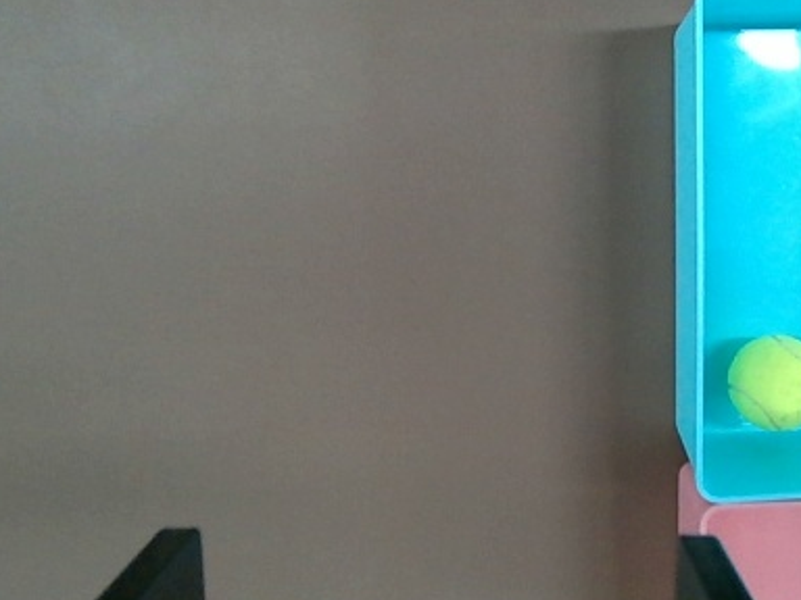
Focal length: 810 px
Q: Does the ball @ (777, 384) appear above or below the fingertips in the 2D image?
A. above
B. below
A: A.
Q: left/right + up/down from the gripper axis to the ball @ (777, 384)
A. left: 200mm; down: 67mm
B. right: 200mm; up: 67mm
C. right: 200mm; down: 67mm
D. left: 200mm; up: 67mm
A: C.
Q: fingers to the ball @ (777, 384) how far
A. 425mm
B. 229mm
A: A.
